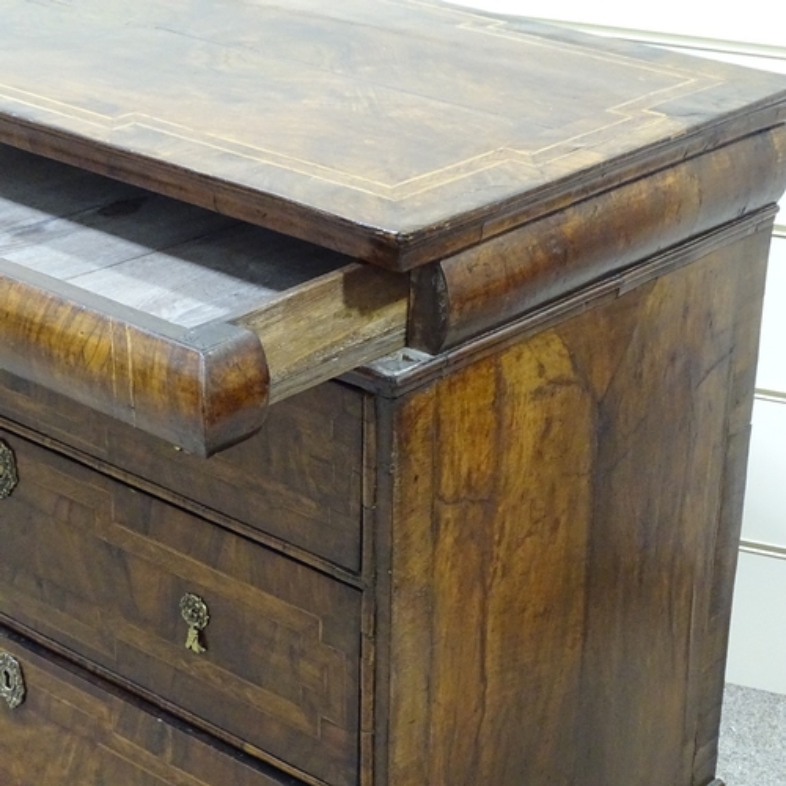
Question: I'm curious how wide the brass drawer hardware at (194, 620) is. (in meters) Digits only.
Answer: 0.03

Question: What's the overall length of the brass drawer hardware at (194, 620) in meters? Digits only.
Answer: 0.06

Question: How far does the brass drawer hardware at (194, 620) lie from the point of view of this shot in meters? Digits only.
Answer: 2.34

